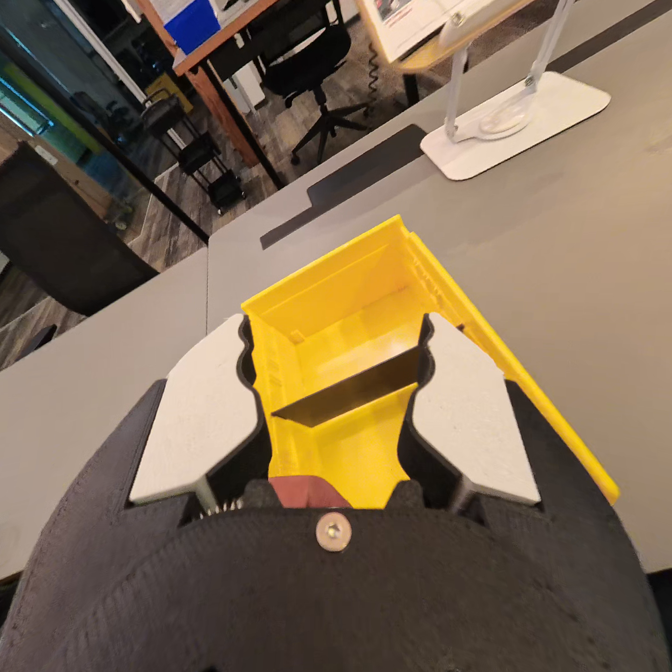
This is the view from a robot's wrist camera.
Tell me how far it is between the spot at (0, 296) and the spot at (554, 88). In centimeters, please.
619.8

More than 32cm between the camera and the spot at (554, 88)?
Yes

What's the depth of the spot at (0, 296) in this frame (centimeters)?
398.4

